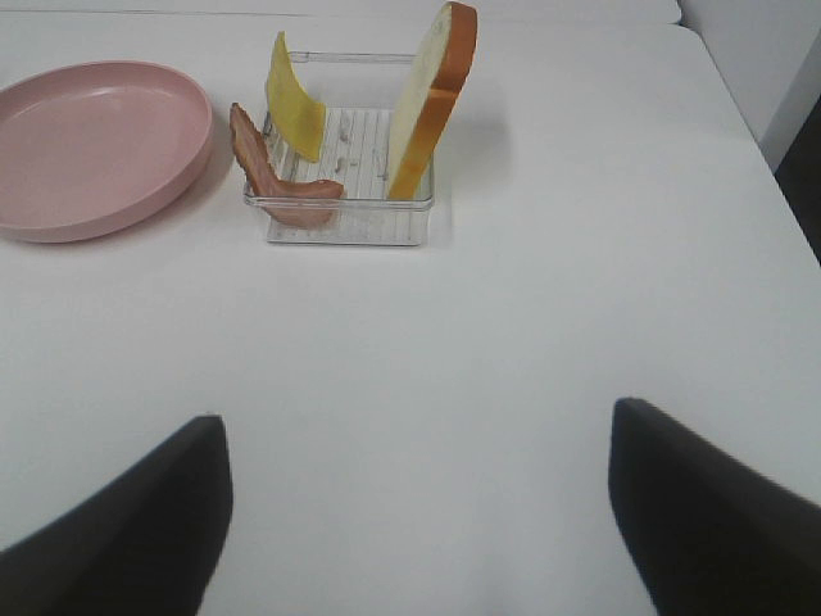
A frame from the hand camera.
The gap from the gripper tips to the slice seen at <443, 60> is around 13.7 inches.
